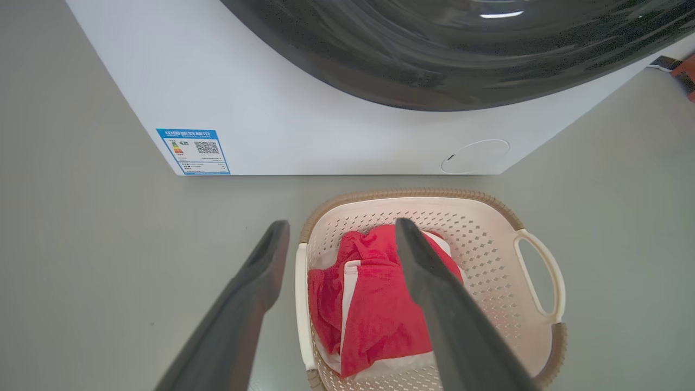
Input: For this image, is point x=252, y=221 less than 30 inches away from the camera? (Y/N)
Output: Y
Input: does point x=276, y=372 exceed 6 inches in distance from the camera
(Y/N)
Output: Y
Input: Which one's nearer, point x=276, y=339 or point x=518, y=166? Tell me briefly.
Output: Point x=276, y=339, it seems.
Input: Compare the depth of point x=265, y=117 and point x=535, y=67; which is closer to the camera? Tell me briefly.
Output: Looks like point x=535, y=67.
